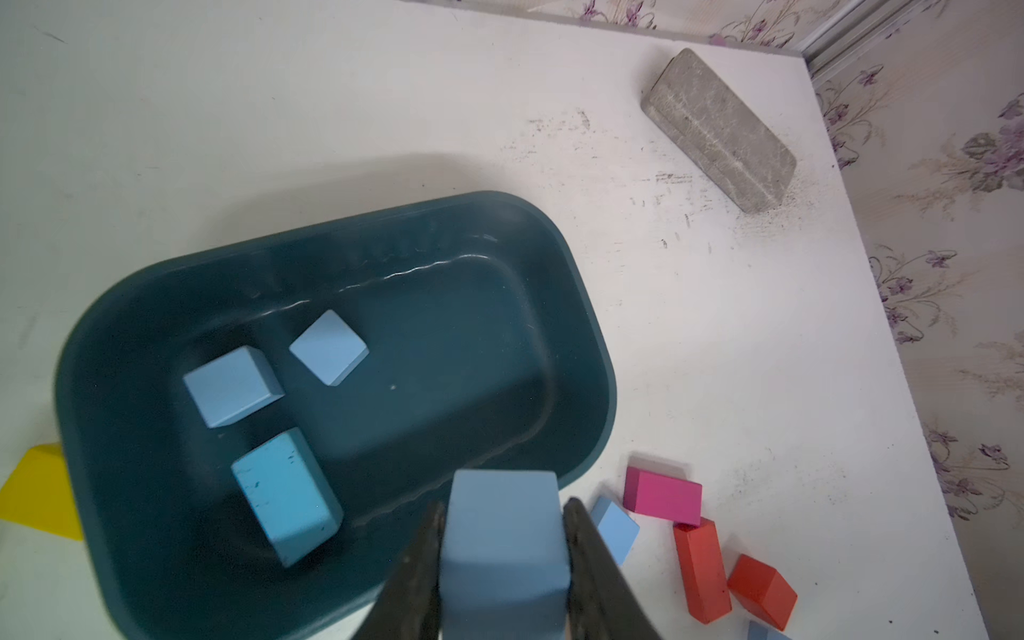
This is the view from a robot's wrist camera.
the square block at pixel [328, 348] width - 3 cm
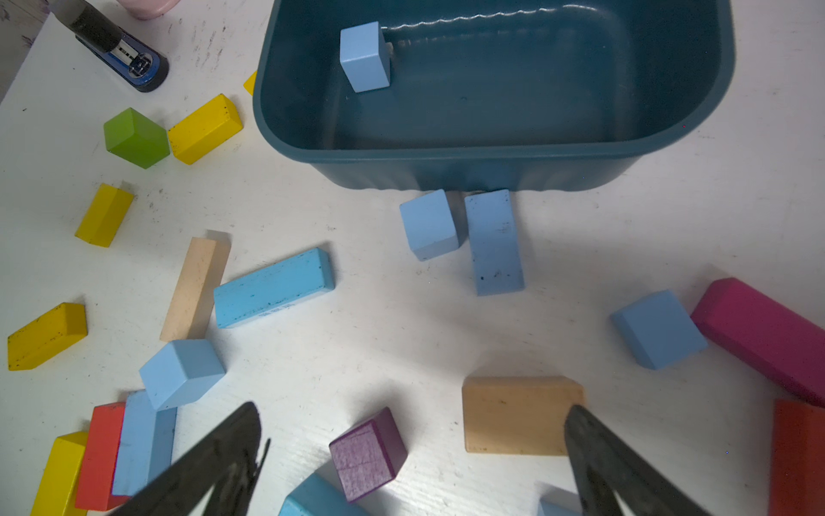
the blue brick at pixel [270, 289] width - 3 cm
